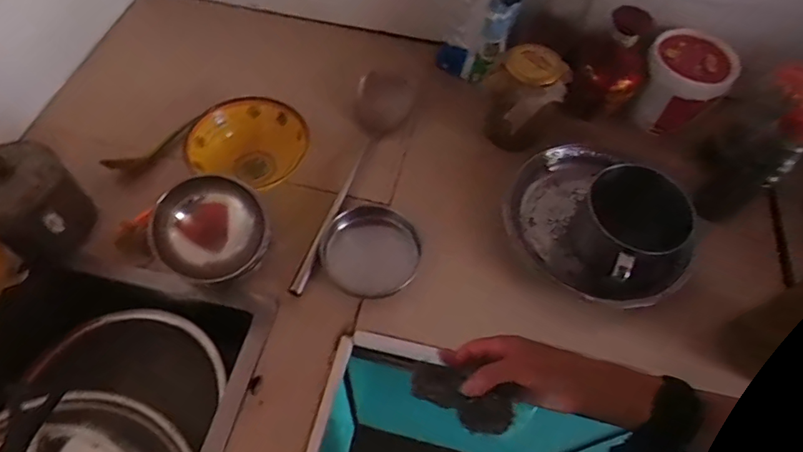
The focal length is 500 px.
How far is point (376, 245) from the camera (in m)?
0.652
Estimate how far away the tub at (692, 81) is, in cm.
75.4
